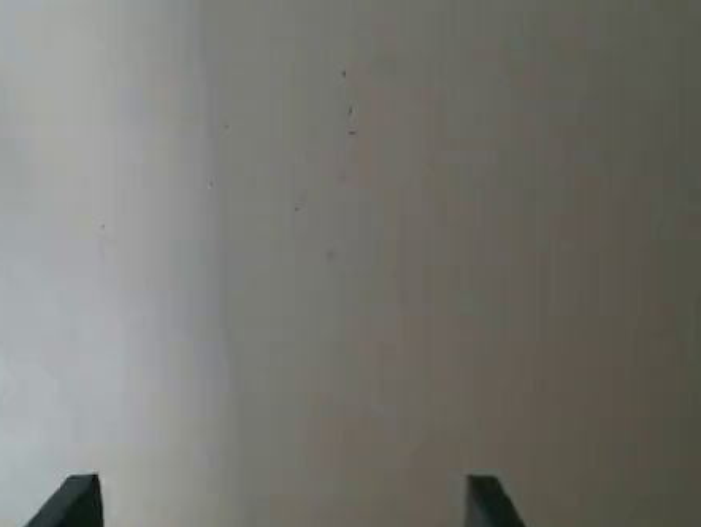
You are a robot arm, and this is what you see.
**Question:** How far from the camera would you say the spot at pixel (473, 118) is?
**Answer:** 58 centimeters

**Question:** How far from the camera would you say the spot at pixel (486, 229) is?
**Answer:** 59 centimeters

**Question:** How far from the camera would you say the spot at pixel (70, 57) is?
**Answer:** 57 centimeters

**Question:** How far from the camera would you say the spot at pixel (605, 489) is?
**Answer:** 61 centimeters

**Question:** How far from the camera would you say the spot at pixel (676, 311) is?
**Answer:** 60 centimeters

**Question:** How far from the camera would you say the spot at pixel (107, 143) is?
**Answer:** 58 centimeters

